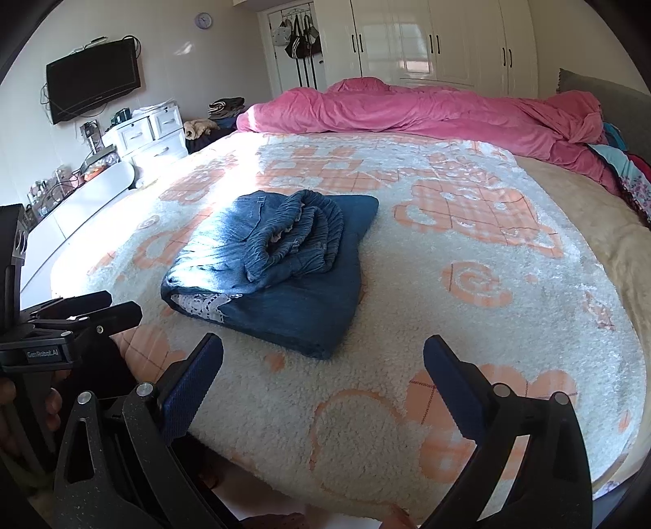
**The stretchy waistband at (301,235) or the pink quilt at (427,109): which one is farther away from the camera?**
The pink quilt, I'd say.

**The stretchy waistband at (301,235) and the pink quilt at (427,109): distance, in mm?**
That's roughly 744 mm.

**Would you say point (456,459) or point (215,83) is farther from the camera?**
Point (215,83) is farther.

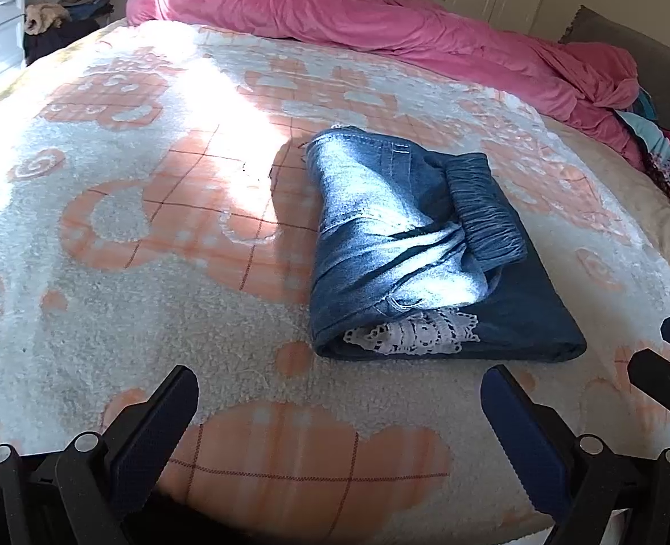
**Point (299,472) or the bed at (110,253): which one is farther away from the camera?**
The bed at (110,253), I'd say.

**The bed at (110,253) and the pants at (418,253): distance, in mm?**
That's roughly 187 mm.

**Would you say the pants at (418,253) or point (128,79) is farther from the camera?**
Point (128,79) is farther.

